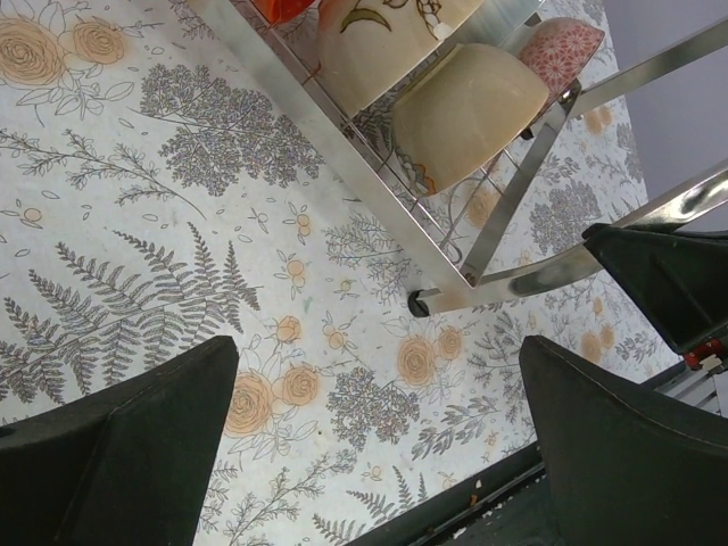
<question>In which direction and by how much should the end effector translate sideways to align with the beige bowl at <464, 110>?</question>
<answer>4.9 cm right.</answer>
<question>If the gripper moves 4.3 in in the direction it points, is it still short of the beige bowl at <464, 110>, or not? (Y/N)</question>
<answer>Y.</answer>
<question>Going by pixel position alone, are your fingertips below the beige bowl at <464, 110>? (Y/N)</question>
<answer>Y.</answer>
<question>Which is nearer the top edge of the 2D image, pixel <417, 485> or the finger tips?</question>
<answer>The finger tips.</answer>
